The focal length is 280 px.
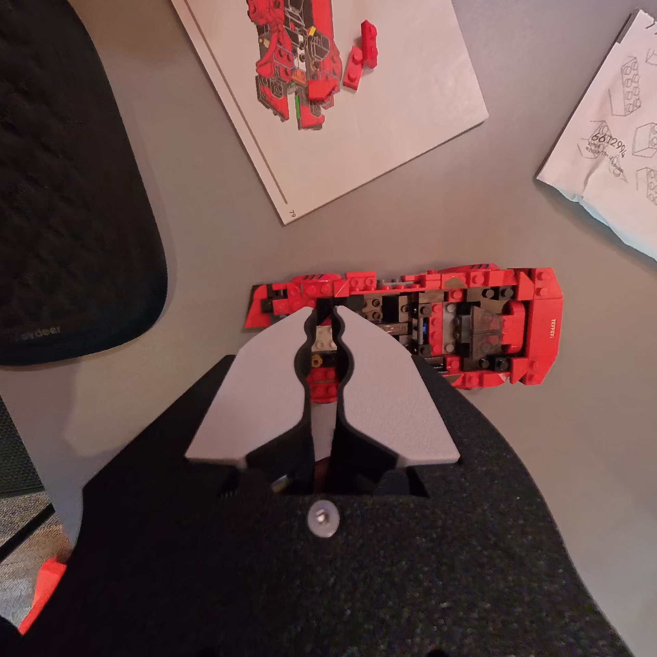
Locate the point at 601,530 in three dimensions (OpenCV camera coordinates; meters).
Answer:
(0.220, 0.164, 0.223)

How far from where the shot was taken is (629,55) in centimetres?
15.0

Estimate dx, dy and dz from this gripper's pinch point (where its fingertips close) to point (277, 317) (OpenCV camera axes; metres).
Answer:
(-0.028, 0.003, 0.017)

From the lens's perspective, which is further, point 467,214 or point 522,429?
point 522,429

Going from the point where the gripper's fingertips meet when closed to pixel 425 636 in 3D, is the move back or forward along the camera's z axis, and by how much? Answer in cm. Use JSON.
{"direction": "back", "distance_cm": 10.6}

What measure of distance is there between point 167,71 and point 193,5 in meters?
0.032

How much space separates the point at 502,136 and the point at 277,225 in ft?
0.451

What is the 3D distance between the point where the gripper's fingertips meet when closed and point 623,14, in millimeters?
225

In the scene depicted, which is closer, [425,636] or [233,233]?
[425,636]

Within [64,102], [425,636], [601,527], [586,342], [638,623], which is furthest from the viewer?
[638,623]

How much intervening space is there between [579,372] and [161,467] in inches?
9.78

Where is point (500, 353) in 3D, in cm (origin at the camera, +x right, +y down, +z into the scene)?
(9.7, 1.4, 15.6)

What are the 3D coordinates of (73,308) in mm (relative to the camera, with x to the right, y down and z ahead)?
(-131, -10, 141)

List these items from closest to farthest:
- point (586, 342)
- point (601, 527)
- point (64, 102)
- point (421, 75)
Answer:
point (64, 102), point (421, 75), point (586, 342), point (601, 527)

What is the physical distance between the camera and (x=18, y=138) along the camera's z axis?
0.124m

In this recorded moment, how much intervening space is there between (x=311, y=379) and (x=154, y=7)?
199 millimetres

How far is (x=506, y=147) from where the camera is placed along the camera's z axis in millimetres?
158

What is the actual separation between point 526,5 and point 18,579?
6.013 feet

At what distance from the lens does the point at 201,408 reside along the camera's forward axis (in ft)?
0.248

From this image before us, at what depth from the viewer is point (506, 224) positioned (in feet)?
0.548

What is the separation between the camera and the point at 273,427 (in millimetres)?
70

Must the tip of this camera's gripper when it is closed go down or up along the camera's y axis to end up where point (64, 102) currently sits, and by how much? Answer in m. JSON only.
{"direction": "up", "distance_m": 0.093}

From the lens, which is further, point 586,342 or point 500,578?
point 586,342

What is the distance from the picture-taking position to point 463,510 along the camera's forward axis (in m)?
0.054

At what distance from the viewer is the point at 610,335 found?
187 mm

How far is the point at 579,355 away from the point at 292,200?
8.47 inches

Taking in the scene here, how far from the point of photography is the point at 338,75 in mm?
144
